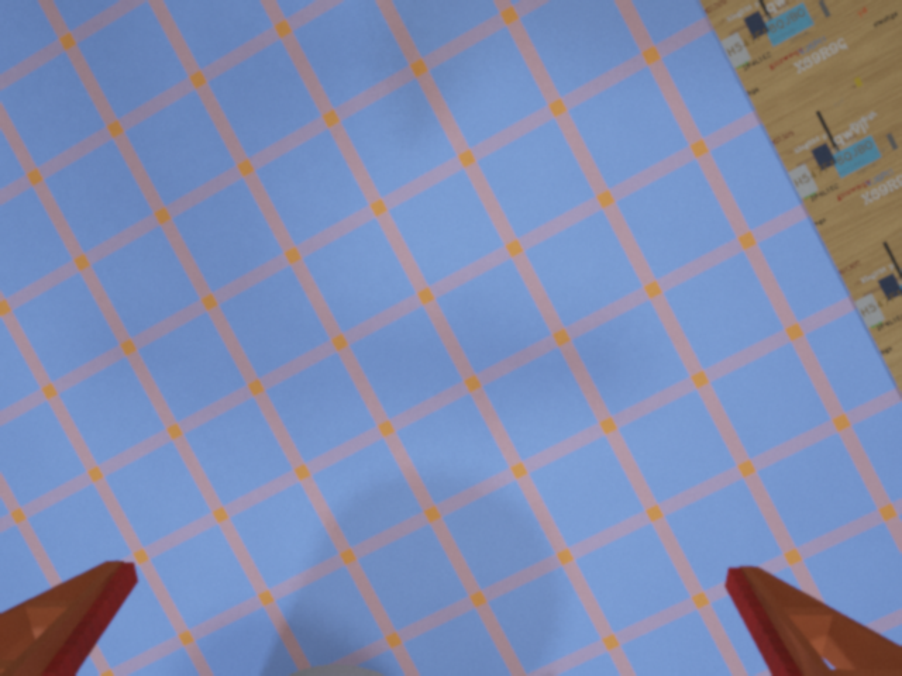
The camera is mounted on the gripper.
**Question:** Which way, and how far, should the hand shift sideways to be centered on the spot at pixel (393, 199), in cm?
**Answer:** I'd say 1.8 centimetres left.

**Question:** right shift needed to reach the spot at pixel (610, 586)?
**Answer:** Yes.

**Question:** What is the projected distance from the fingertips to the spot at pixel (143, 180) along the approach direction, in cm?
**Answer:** 12.9 centimetres ahead.

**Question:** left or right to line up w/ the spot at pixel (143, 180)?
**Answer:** Left, that's it.

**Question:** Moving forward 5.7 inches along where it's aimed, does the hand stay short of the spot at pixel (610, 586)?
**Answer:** No.

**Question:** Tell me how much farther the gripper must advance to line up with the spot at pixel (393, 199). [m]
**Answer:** 0.123 metres more.

